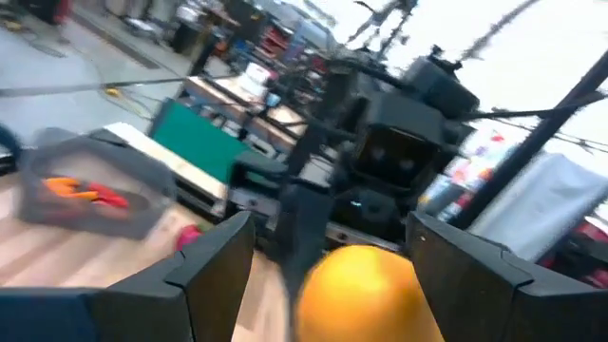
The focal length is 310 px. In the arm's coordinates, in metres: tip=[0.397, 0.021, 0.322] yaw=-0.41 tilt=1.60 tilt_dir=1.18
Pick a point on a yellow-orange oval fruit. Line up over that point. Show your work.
Yellow-orange oval fruit: at (362, 302)
Spot straight below the gripper: (313, 255)
Offset right in the picture ≈ 0.013 m
Offset up in the picture ≈ -0.023 m
Picture right, in the arm's axes = (cos(yaw), sin(yaw)) = (cos(-0.41), sin(-0.41)) = (0.917, -0.399)
Picture up, in the arm's axes = (-sin(yaw), cos(yaw)) = (0.399, 0.917)
Move = offset right · picture right + offset up · picture up = 0.013 · (0.917, -0.399) + (-0.023) · (0.399, 0.917) = (0.003, -0.026) m
Goal = tip + move = (0.397, 0.021) + (0.003, -0.026) = (0.400, -0.005) m
Distance to move = √(0.003² + (-0.026)²) = 0.026 m
Already lined up (within 0.02 m)? 0.026 ≥ 0.02, so no
